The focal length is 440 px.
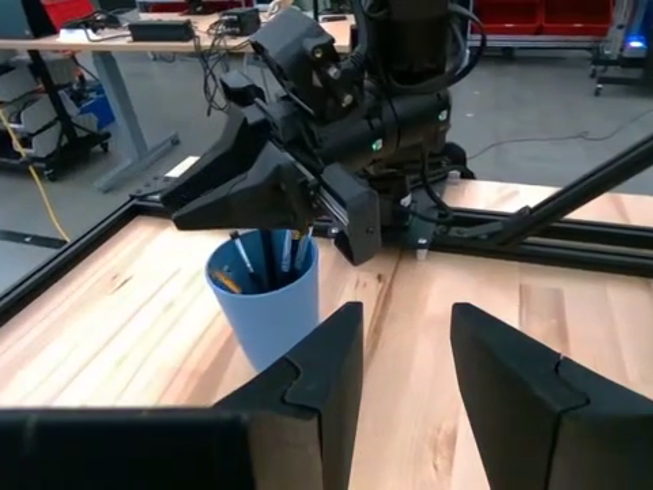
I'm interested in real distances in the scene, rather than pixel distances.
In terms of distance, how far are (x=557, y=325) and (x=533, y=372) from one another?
399 mm

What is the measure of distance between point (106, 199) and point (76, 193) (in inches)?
8.81

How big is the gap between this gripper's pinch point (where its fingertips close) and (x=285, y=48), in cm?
19.5

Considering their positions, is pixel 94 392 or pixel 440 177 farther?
pixel 440 177

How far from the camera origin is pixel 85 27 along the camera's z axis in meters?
2.217

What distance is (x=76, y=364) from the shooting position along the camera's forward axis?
1.451 feet

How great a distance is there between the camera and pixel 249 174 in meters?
0.270

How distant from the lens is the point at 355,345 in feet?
0.295

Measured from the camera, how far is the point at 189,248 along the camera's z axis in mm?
580

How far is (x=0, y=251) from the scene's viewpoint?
2215 mm

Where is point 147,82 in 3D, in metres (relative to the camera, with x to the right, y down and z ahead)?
(-1.626, -1.491, 4.206)

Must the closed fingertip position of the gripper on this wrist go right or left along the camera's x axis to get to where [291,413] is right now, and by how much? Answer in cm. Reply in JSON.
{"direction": "left", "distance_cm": 2.5}

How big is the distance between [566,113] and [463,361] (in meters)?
3.358

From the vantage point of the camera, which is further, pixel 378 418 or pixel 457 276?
pixel 457 276

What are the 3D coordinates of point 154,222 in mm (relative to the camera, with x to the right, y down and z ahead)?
(-237, -31, 637)

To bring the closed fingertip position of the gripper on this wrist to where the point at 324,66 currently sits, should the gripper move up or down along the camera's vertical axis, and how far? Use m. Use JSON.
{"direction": "up", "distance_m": 0.123}

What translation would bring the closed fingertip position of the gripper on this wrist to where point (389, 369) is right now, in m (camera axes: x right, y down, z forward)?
(0.037, 0.092, 0.285)

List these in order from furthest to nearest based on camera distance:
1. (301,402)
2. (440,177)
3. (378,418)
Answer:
(440,177) → (378,418) → (301,402)

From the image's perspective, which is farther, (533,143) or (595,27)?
(595,27)

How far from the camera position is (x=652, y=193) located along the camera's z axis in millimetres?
1978

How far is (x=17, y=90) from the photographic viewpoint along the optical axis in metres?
2.495

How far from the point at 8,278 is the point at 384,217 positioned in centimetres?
210.1

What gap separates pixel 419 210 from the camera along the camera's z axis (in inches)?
20.82

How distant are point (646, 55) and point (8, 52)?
158.17 inches

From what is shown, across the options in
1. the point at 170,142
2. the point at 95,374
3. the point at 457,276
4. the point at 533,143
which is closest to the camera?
the point at 95,374

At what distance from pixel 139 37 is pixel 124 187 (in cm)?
91.5

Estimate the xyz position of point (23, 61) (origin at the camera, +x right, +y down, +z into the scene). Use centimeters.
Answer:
(-162.2, -98.7, 253.5)
